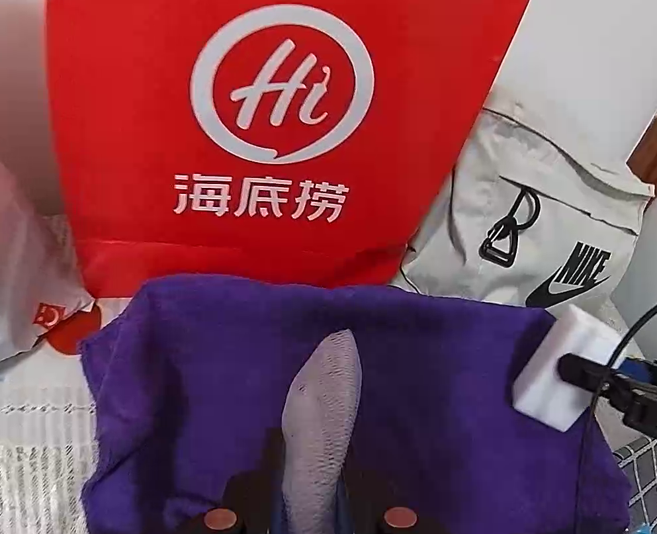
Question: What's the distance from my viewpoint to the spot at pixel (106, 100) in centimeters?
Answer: 15.8 cm

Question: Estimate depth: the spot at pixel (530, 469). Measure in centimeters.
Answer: 24.6 cm

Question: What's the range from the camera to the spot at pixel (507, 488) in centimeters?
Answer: 23.0 cm

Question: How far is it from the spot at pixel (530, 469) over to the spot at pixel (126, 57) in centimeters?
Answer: 35.1 cm

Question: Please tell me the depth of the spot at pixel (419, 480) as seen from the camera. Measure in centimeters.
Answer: 21.7 cm

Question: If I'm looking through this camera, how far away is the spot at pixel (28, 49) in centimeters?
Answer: 20.6 cm

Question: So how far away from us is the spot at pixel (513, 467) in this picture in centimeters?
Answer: 24.3 cm

